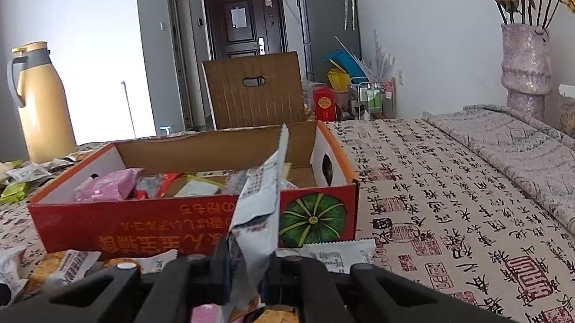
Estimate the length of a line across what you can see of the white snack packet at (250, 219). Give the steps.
True size ≈ 1.8 cm
Edge pixels: (232, 218), (278, 223)
Size in the image = √((278 − 232)² + (223 − 218)²) = 46 px
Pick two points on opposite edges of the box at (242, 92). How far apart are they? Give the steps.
True size ≈ 37.0 cm
Edge pixels: (209, 96), (301, 86)
Size in the image = √((301 − 209)² + (96 − 86)²) = 93 px
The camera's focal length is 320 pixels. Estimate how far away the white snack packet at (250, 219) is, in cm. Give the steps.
Distance = focal length × true size / size in the image = 320 × 1.8 / 46 = 12.5 cm
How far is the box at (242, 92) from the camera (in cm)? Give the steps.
Distance = focal length × true size / size in the image = 320 × 37.0 / 93 = 127.3 cm
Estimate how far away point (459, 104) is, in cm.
103.7
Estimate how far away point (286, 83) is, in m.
1.256
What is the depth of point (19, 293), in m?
0.221
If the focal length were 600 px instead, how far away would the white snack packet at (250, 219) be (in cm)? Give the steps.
Distance = focal length × true size / size in the image = 600 × 1.8 / 46 = 23.5 cm
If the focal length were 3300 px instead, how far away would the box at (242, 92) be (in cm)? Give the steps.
Distance = focal length × true size / size in the image = 3300 × 37.0 / 93 = 1312.9 cm
